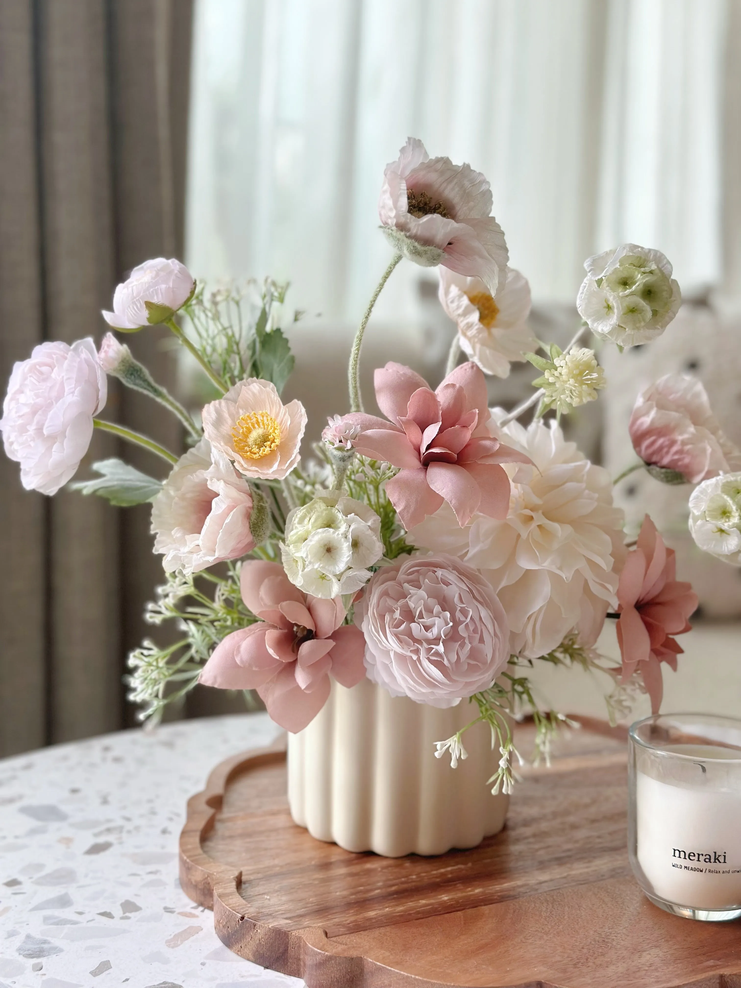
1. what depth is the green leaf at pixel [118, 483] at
32.9 inches
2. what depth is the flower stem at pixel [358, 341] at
29.8 inches
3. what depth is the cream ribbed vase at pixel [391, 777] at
32.9 inches
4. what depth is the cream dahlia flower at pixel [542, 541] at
29.8 inches
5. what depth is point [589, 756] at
40.4 inches
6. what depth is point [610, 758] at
40.2 inches
